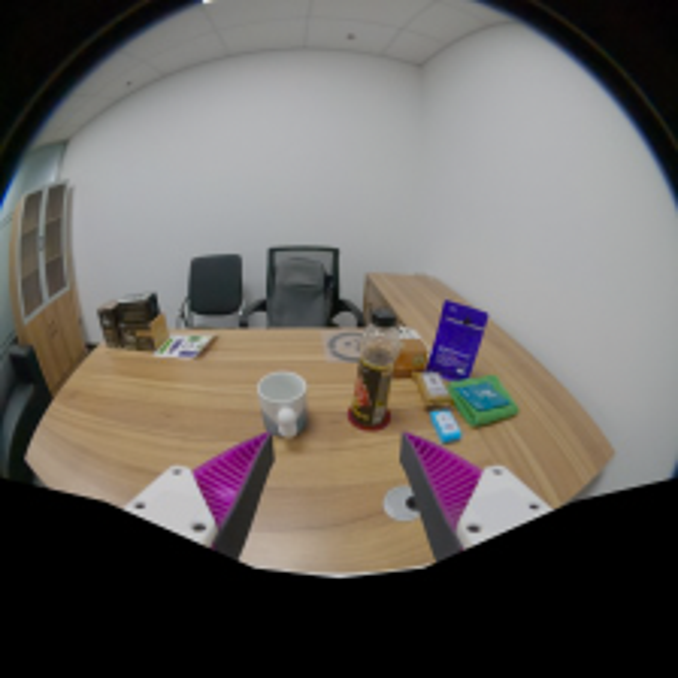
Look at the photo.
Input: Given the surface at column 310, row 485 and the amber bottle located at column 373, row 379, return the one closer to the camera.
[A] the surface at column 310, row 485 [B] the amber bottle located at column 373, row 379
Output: A
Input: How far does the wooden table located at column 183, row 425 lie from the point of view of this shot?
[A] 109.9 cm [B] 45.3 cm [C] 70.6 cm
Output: B
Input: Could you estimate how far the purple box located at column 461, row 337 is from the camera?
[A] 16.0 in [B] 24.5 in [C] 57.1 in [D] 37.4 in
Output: B
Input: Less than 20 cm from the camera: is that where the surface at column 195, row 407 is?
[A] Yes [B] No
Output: B
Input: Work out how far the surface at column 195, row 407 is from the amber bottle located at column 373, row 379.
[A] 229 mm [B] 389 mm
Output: B
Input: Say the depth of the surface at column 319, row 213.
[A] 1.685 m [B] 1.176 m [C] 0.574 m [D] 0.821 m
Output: A
